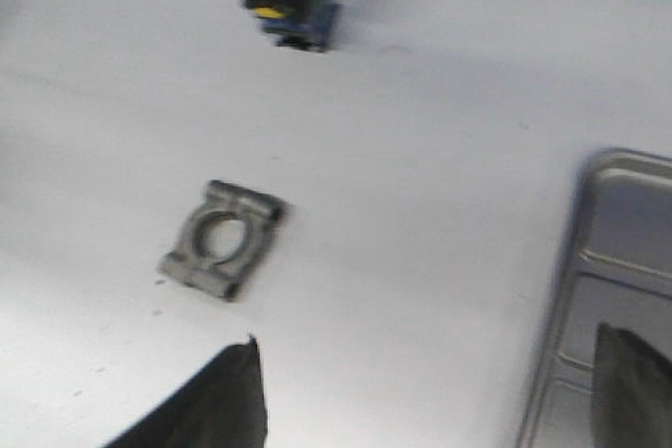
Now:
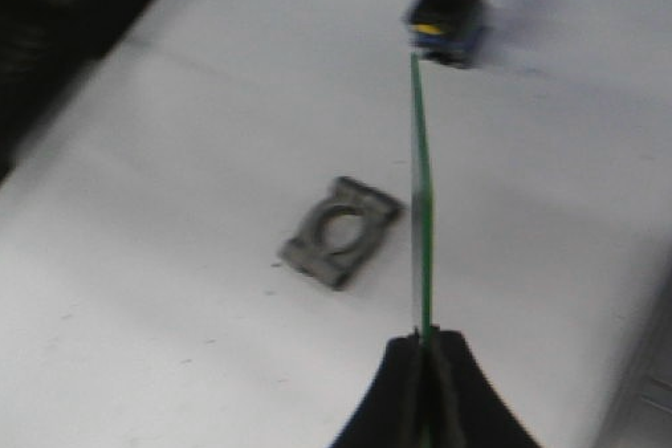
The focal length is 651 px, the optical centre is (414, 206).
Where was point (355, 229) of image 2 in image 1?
[239, 235]
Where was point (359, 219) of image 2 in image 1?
[241, 223]
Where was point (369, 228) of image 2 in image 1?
[251, 232]
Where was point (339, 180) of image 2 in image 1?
[211, 184]
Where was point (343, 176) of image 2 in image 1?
[215, 180]
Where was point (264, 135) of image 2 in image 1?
[131, 144]
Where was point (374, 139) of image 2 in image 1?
[250, 137]
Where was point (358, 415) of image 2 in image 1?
on the gripper
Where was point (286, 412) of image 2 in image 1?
hidden
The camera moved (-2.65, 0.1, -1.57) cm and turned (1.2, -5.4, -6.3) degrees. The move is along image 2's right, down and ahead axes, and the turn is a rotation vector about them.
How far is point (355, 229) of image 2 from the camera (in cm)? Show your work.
Match in image 1: (239, 235)
Lens distortion: small
With the camera's turn undone = (239, 235) rotated by (-1.2, 5.4, 6.3) degrees = (300, 232)
Shift in x = 300 - 355 = -55 px
Pixels from centre = 300 - 414 = -114 px
Depth = (focal length × move right - pixels from centre × move ahead) / shift = (651 × (-2.65) - (-114) × (-1.57)) / (-55) = (-1725.15 - 178.98) / (-55) = -1904.13 / (-55) = 34.6 cm
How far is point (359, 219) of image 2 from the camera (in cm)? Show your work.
Match in image 1: (241, 223)
Lens distortion: small
With the camera's turn undone = (241, 223) rotated by (-1.2, 5.4, 6.3) degrees = (304, 221)
Shift in x = 304 - 359 = -55 px
Pixels from centre = 304 - 414 = -110 px
Depth = (focal length × move right - pixels from centre × move ahead) / shift = (651 × (-2.65) - (-110) × (-1.57)) / (-55) = (-1725.15 - 172.7) / (-55) = -1897.85 / (-55) = 34.5 cm
